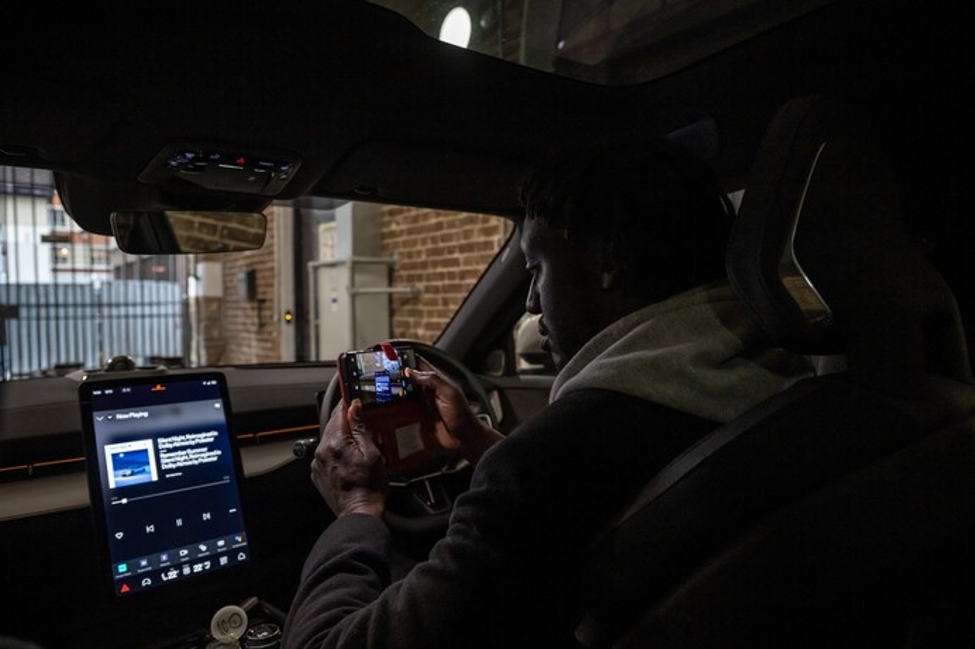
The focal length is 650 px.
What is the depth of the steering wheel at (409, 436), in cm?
120.9
